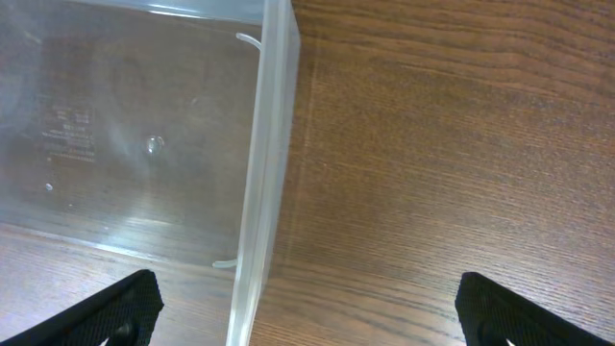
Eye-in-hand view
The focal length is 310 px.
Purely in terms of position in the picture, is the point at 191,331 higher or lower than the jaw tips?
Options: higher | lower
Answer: lower
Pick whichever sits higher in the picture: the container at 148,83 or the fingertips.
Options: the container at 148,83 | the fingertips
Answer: the container at 148,83
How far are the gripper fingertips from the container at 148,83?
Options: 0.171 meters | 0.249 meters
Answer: 0.171 meters
